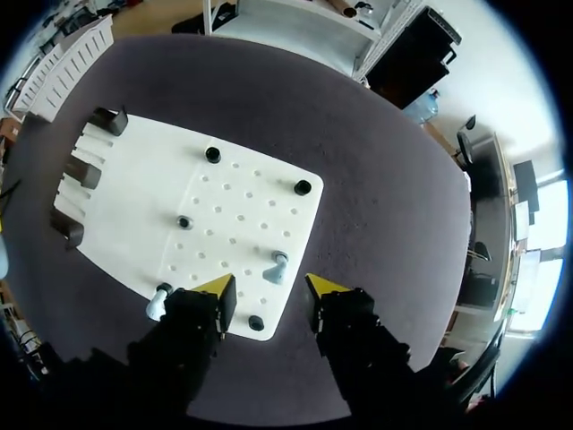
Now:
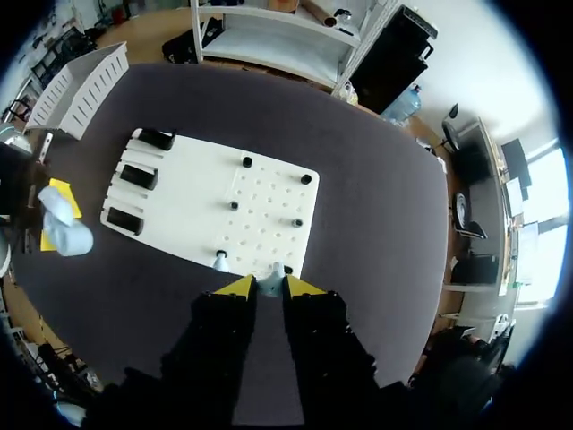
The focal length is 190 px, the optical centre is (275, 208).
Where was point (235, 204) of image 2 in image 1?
[185, 220]
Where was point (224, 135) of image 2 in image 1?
[190, 115]
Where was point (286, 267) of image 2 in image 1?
[255, 317]
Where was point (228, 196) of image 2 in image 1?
[180, 206]
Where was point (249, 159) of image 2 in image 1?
[215, 151]
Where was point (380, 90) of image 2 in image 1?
[398, 91]
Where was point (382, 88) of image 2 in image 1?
[399, 89]
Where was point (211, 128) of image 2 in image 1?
[177, 106]
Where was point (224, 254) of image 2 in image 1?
[166, 292]
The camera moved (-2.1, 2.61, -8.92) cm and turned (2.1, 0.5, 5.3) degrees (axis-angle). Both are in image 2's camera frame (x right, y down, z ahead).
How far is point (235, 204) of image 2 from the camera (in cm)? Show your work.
In image 1: (185, 220)
Lens distortion: too large to triangulate
Depth by eye ≈ 22.3 cm
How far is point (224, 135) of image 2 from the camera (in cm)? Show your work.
In image 1: (190, 115)
Lens distortion: too large to triangulate
Depth by eye ≈ 25.4 cm
